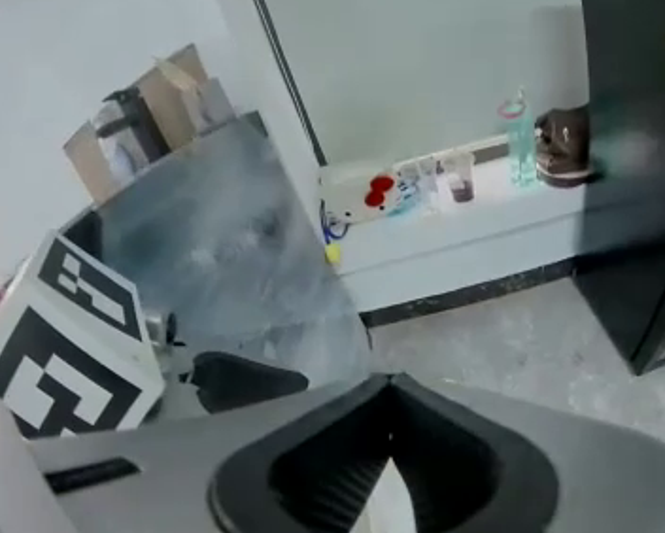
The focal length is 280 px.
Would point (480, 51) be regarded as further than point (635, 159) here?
Yes

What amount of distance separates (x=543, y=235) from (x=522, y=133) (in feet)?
1.098

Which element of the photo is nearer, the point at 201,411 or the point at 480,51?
the point at 201,411

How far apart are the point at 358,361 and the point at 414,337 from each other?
24.4 cm

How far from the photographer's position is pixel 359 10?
0.599m

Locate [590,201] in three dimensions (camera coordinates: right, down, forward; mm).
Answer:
(721, -174, 592)

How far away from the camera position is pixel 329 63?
70.7 cm

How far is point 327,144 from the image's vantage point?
868 mm

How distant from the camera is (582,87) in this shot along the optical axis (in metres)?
0.581

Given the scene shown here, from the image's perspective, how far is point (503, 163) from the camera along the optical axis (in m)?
0.819

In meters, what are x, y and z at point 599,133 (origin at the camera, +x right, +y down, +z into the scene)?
(0.635, -0.316, 0.458)

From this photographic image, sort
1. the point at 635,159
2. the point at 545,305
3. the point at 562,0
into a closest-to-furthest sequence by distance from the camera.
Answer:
the point at 635,159, the point at 562,0, the point at 545,305

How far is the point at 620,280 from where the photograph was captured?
0.523 meters

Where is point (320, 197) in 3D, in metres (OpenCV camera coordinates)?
(-0.041, -0.211, 0.869)

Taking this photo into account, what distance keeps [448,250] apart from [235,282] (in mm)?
630

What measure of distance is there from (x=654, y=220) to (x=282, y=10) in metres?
1.061

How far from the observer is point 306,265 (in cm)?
68.6

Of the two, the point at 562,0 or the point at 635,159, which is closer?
the point at 635,159

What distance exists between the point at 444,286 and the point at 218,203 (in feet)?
2.451

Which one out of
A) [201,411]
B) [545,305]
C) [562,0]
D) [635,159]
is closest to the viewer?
[201,411]

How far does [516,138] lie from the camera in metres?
0.629

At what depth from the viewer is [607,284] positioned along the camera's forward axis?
1.945ft

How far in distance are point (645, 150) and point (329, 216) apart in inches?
31.93
